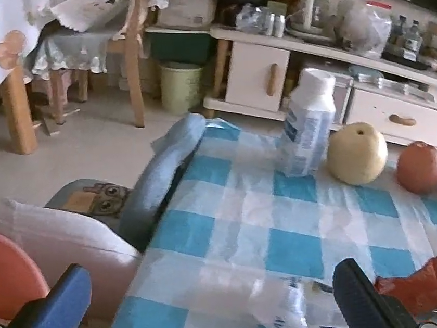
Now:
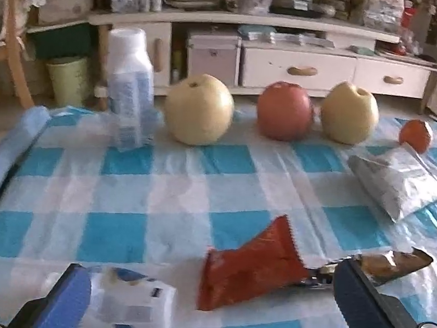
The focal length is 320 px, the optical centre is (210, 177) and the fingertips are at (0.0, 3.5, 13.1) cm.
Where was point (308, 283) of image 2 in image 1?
out of view
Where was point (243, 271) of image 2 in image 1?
[410, 296]
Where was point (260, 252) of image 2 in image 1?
[423, 282]
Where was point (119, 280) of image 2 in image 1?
[322, 291]
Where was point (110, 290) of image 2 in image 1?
[312, 298]
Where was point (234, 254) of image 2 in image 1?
[403, 282]
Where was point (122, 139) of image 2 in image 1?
[294, 166]
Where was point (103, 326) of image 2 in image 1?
[308, 327]
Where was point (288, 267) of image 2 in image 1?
out of view
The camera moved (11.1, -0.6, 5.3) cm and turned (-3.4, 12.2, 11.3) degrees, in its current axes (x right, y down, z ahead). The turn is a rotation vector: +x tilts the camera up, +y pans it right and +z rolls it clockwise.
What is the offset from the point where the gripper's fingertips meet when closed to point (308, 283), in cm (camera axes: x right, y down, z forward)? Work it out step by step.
Match in image 1: out of view, so can't triangulate
Depth ≈ 21.4 cm
Right of the camera ≈ 7.0 cm
Down from the camera ≈ 7.6 cm
From the fingertips = (right, down, depth) - fingertips = (7.0, 7.6, 21.4) - (0.0, 3.5, 13.1) = (7.0, 4.1, 8.3) cm
Between the fingers? no
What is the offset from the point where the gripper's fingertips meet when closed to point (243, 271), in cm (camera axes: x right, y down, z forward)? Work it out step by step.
Match in image 1: (410, 296)
Lens distortion: too large to triangulate
Depth ≈ 20.6 cm
Right of the camera ≈ 2.2 cm
Down from the camera ≈ 6.3 cm
From the fingertips = (right, down, depth) - fingertips = (2.2, 6.3, 20.6) - (0.0, 3.5, 13.1) = (2.2, 2.8, 7.5) cm
Between the fingers? no
